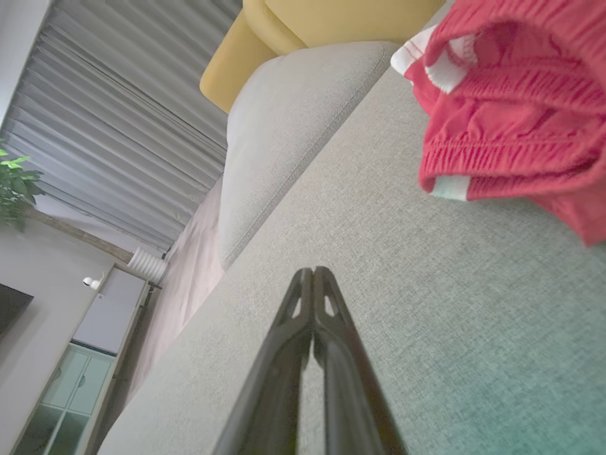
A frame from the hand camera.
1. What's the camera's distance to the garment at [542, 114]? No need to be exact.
12 centimetres
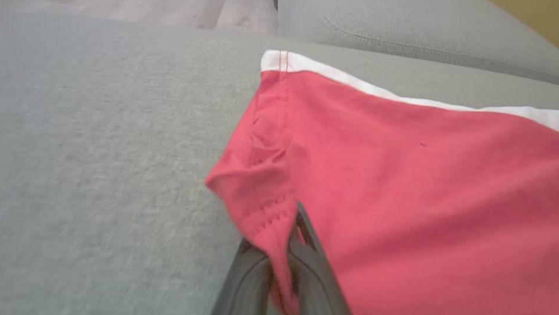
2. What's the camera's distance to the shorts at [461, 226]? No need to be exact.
12 centimetres
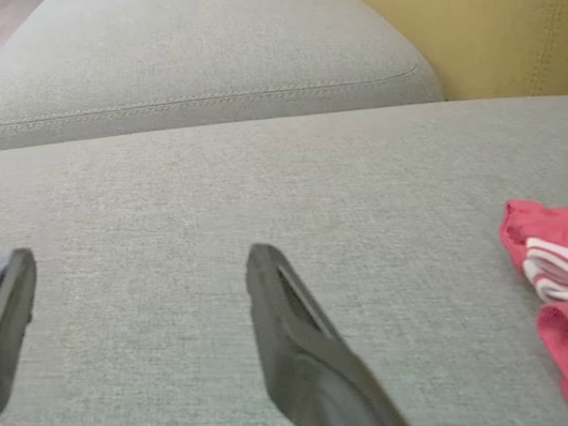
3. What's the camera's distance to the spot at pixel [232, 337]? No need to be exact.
20 centimetres
